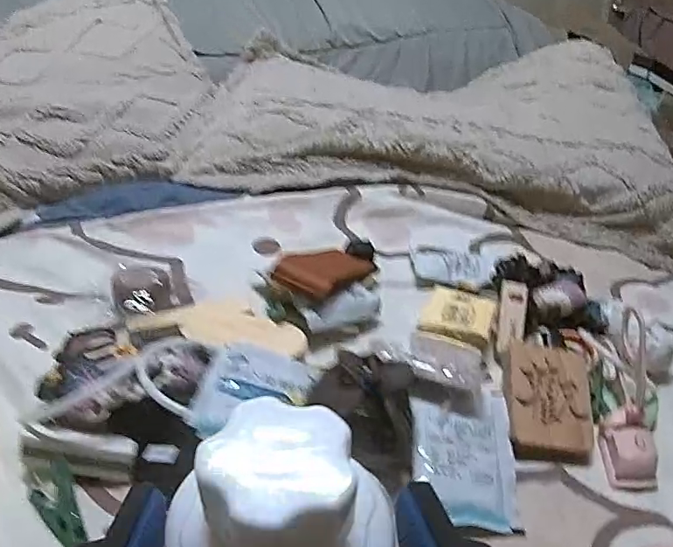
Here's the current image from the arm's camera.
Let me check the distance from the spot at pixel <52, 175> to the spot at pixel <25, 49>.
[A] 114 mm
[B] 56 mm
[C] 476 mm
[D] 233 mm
D
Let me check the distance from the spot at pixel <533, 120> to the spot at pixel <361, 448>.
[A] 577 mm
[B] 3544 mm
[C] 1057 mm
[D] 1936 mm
A
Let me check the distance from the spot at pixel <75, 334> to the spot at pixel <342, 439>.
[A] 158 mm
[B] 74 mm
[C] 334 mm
C
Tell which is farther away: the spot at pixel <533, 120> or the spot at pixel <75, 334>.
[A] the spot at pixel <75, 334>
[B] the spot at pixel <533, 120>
B
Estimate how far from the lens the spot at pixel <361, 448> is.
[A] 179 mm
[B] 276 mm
B
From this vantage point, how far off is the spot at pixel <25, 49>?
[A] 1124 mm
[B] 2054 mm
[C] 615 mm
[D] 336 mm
C
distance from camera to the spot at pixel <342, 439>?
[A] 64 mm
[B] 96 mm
B
